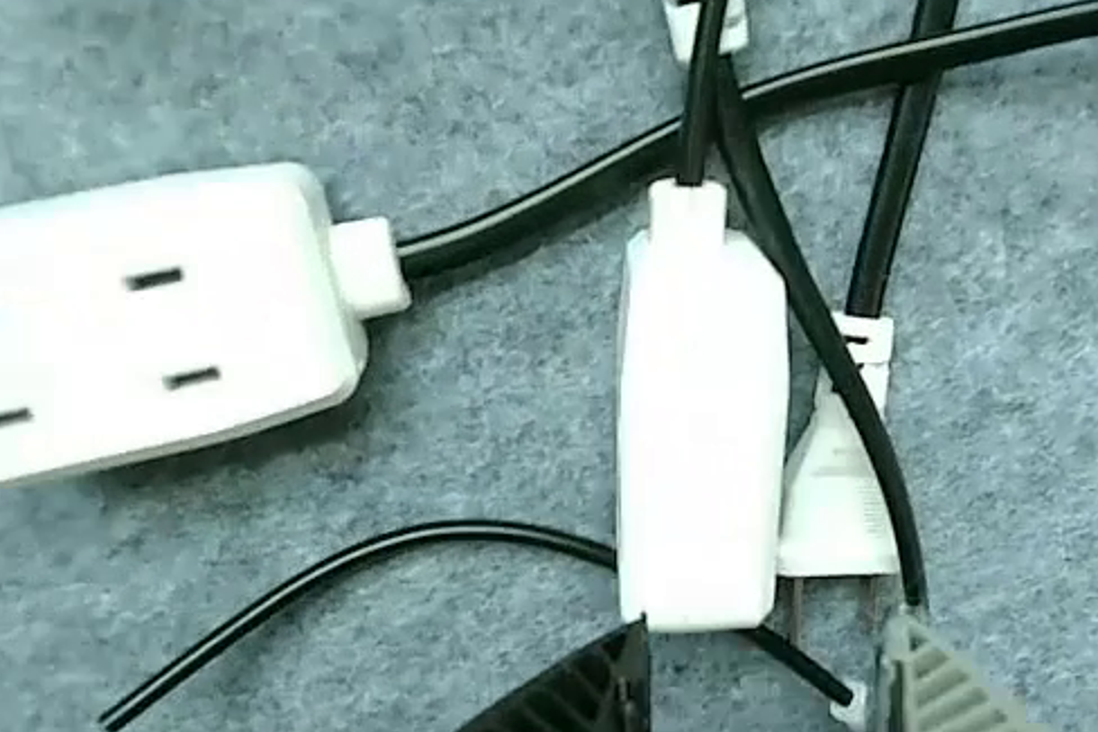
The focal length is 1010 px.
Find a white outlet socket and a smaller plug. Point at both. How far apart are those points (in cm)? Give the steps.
White outlet socket: at (149, 316), depth ≈ 11.6 cm
Smaller plug: at (844, 474), depth ≈ 15.1 cm
Gap in the image plane ≈ 8.6 cm
Depth gap = 15.1 - 11.6 = 3.5 cm
Total distance = √(gap in the image plane² + depth gap²) = √(8.6² + 3.5²) = 9.3 cm
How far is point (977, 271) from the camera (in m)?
0.149
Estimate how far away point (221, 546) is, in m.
0.151
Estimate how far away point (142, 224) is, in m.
0.113
